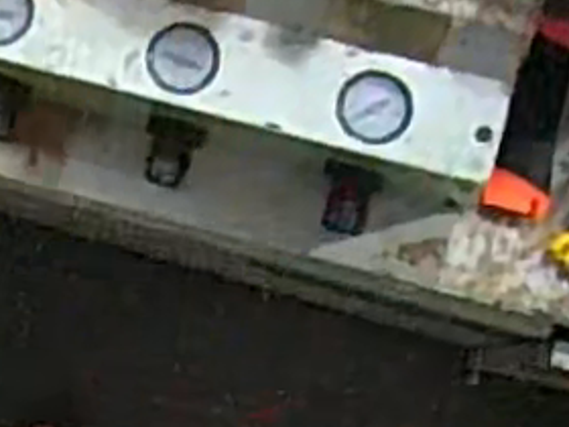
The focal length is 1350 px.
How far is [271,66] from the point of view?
756 mm

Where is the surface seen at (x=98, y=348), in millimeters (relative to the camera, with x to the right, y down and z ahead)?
(-197, 143, 1421)

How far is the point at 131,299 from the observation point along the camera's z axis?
1.419 meters

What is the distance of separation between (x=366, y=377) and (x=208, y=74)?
0.677 metres

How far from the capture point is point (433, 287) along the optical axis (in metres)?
0.848

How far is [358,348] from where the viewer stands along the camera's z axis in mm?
1373

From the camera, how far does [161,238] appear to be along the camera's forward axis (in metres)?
1.386

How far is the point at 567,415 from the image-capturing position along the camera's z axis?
1.360m

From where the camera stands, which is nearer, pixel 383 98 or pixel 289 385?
pixel 383 98

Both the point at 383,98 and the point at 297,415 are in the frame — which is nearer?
the point at 383,98

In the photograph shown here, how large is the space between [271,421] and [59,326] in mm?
245

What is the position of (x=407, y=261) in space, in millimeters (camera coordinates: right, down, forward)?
(75, 29, 846)

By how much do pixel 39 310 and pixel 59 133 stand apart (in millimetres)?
616

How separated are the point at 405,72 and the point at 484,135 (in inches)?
2.17

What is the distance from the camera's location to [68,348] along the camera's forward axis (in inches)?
56.06

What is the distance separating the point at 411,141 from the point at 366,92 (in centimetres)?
3.7

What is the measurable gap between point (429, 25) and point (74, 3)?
197 millimetres

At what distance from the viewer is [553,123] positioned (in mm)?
846

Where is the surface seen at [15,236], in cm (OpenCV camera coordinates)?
(-28.7, 2.5, 142.1)

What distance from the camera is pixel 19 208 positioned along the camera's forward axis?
4.647 ft
